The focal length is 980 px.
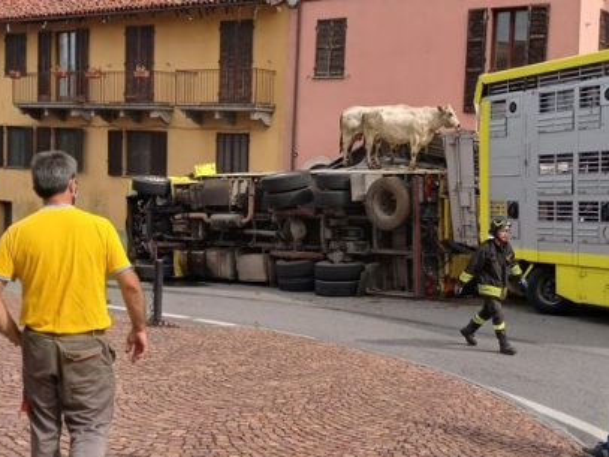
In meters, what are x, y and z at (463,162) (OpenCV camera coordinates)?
(2.73, -1.14, 16.78)

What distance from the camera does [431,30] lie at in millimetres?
23117

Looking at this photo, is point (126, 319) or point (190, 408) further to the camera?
point (126, 319)

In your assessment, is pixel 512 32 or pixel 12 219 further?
pixel 12 219

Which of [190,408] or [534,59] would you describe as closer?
[190,408]

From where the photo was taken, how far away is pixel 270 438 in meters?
6.73

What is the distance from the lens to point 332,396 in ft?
26.8

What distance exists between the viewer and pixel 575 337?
12.9m

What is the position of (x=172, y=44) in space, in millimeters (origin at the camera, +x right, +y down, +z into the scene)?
(-3829, -5360, 28675)

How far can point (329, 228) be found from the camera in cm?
1890

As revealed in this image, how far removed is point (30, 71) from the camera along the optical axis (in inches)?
1301

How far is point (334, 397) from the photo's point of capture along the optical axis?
26.6 ft

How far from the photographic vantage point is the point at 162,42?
28939 millimetres

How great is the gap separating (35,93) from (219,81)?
8.15 metres

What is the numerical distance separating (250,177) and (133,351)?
15400mm

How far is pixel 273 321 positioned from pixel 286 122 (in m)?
12.5

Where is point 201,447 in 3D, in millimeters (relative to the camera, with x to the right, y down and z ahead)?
(-680, 1441, 6489)

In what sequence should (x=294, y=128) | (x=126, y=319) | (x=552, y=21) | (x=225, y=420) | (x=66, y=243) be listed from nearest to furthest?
(x=66, y=243) < (x=225, y=420) < (x=126, y=319) < (x=552, y=21) < (x=294, y=128)

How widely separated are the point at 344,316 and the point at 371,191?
3444 mm

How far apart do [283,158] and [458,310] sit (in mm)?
11412

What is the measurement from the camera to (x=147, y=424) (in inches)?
280

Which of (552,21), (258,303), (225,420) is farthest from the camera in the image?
(552,21)

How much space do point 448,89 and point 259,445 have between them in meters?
17.4
